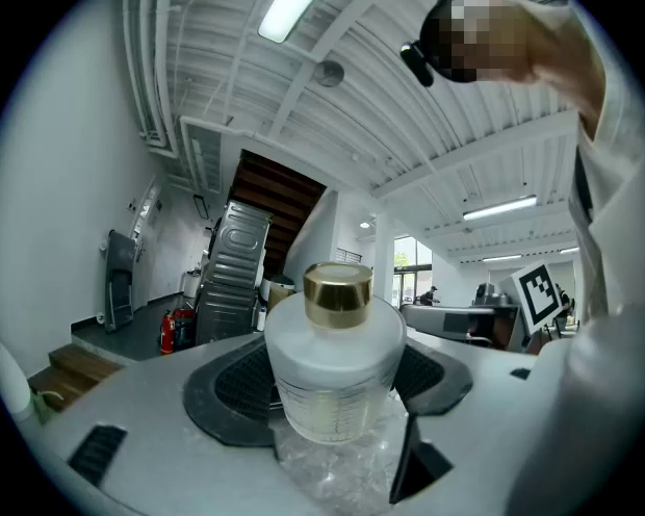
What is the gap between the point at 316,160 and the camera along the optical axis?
1.672 metres

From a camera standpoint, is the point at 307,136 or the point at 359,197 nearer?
the point at 307,136

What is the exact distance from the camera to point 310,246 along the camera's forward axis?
95.51 inches

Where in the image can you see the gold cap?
[337, 287]

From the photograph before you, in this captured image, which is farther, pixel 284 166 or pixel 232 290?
pixel 284 166

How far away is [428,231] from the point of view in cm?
316.6

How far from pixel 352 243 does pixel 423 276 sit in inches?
141.28

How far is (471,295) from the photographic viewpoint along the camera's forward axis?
430.2cm

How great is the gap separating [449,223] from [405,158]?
6.557 ft

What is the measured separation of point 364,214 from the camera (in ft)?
15.745

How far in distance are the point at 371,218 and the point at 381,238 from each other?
2.904m

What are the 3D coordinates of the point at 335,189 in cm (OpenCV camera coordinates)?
(17.7, -95.3, 207.8)

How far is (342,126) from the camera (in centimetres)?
134.6

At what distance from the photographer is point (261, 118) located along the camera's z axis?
1.307 metres

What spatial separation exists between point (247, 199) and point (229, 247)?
41.82 inches

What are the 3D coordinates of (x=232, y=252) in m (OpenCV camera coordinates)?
(-0.862, -0.055, 1.393)

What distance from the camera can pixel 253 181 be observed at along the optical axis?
1937 millimetres

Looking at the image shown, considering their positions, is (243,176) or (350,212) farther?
(350,212)
